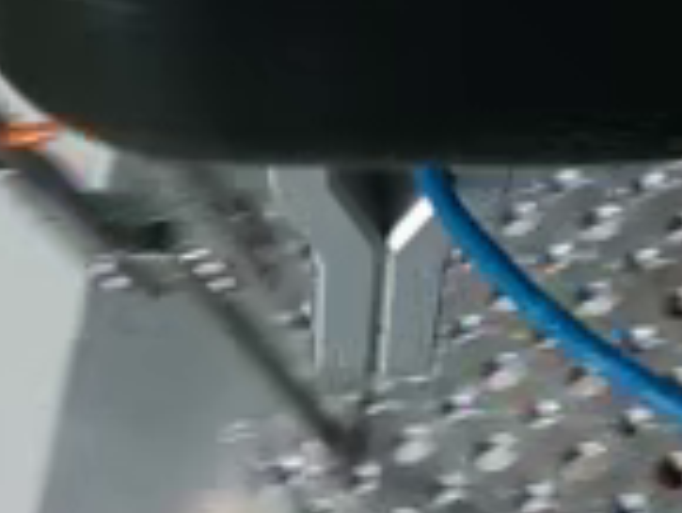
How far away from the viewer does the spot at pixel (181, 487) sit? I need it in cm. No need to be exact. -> About 35 centimetres.
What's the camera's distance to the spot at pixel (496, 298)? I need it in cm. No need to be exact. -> Its depth is about 35 centimetres.
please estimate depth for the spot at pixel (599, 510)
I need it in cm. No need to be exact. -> Roughly 32 centimetres from the viewpoint.
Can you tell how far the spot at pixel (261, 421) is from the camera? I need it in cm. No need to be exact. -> Around 35 centimetres.
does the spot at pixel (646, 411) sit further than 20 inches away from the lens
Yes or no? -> no
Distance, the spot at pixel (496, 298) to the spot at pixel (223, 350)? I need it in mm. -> The distance is about 69 millimetres.
